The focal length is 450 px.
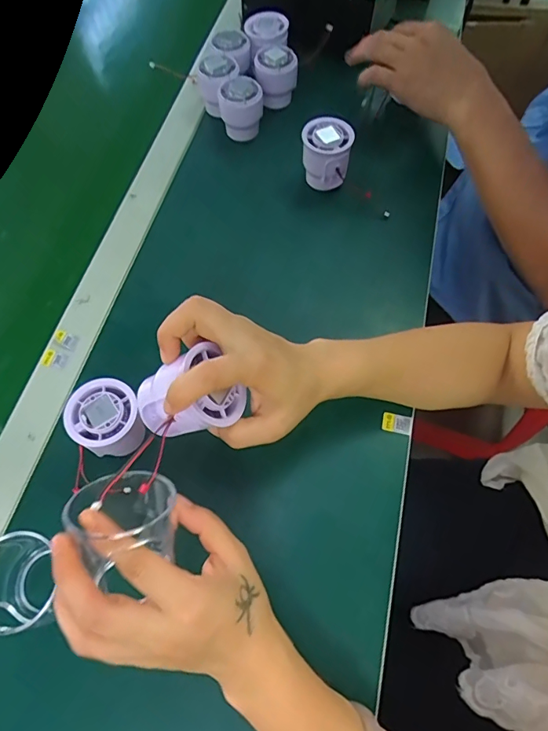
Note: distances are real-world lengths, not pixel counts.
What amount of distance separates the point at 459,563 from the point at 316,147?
0.47m

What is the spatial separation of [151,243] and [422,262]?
290 millimetres

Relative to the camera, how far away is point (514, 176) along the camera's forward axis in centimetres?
43.6

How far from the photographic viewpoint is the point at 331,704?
0.27 metres

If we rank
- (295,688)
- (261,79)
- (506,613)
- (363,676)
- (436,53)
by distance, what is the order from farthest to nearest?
(261,79)
(436,53)
(506,613)
(363,676)
(295,688)

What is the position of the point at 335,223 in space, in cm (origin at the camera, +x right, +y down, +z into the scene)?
(6.8, -15.7, 50.0)

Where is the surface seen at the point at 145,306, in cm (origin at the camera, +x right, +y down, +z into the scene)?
(-12.5, -5.8, 43.8)

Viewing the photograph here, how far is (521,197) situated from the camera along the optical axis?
0.44 m

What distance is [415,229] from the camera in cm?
49.1

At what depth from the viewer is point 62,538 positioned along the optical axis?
0.745ft

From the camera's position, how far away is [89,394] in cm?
34.1

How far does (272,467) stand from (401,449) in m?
0.11

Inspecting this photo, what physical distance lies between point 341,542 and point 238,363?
0.19 meters

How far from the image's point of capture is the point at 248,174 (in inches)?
20.91

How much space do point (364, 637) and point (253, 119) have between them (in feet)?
1.71

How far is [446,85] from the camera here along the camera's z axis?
45.8cm

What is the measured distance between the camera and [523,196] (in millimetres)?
440

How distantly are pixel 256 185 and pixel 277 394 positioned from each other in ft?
1.09

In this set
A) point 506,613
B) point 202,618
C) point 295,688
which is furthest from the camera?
point 506,613

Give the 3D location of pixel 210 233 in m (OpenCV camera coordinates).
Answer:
(-0.070, -0.145, 0.494)

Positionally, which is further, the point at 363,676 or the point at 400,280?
the point at 400,280

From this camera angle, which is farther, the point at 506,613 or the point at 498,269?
the point at 498,269

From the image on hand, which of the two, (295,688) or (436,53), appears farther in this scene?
(436,53)
